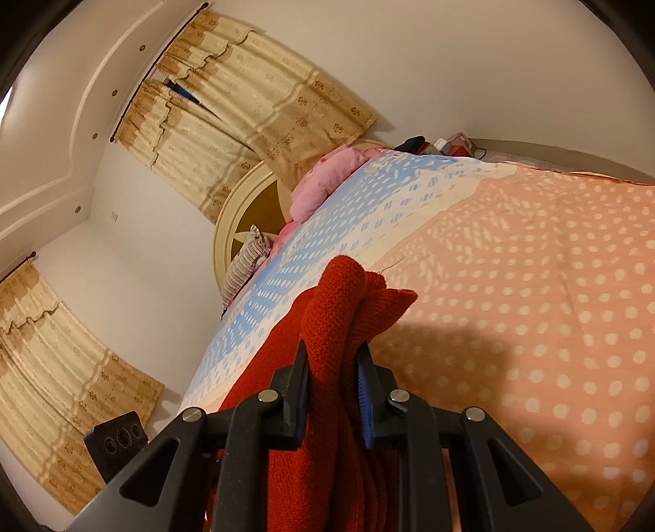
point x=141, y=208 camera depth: 1.88 m
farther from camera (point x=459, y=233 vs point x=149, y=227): point x=149, y=227
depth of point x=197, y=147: 1.62 m
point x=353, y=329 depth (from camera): 0.12 m
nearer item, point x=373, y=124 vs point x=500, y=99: point x=500, y=99
